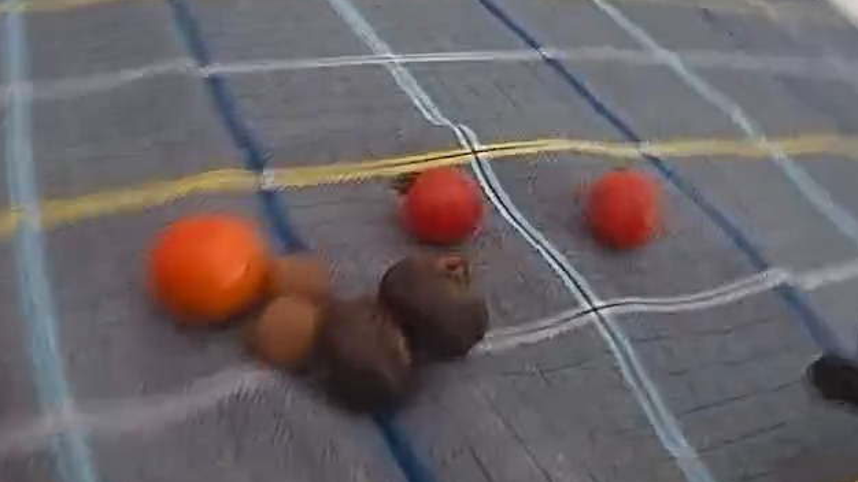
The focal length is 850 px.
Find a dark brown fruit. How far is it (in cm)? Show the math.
Location: (432, 300)
Edges: (412, 256), (457, 356)
Span in pixels = √((457 − 412)² + (356 − 256)²) = 110 px
Real span ≈ 3.8 cm
Depth = focal length × real span ÷ span in pixels = 850 × 3.8 ÷ 110 = 29.4 cm
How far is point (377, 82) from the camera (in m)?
0.441
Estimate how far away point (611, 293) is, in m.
0.346
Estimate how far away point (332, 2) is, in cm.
51.1
